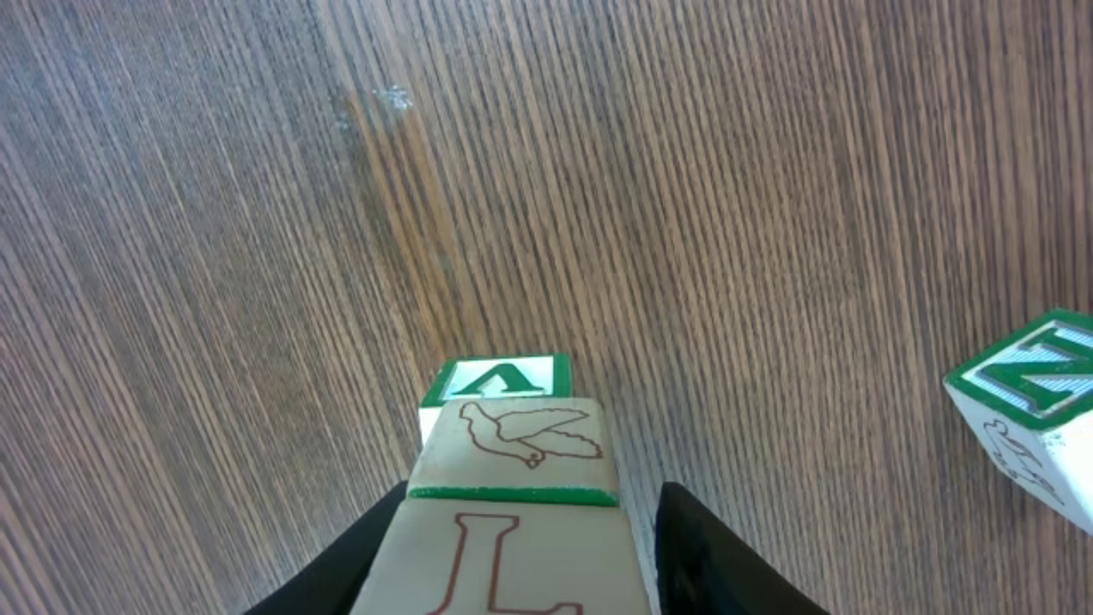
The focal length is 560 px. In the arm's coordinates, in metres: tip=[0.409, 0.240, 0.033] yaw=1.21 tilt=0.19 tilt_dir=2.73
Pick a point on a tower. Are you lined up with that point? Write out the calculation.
Tower: pixel (514, 511)
Where the gripper would land: (540, 406)
Error right in the image ≈ -0.004 m
Error up in the image ≈ 0.010 m, after correcting for the viewing angle (in raw pixels, the point is below the landing spot)
Image right, in the arm's axes = (cos(yaw), sin(yaw)) = (cos(1.21), sin(1.21)) = (0.353, 0.936)
Image up, in the arm's axes = (-sin(yaw), cos(yaw)) = (-0.936, 0.353)
Move = error right × image right + error up × image up = -0.004 × (0.353, 0.936) + 0.010 × (-0.936, 0.353) = (-0.011, 0.000) m
New position = tip + move = (0.409, 0.240) + (-0.011, 0.000) = (0.398, 0.240) m
Length of the move = √((-0.011)² + 0.000²) = 0.011 m
Lined up (within 0.02 m)? 0.011 < 0.02, so yes
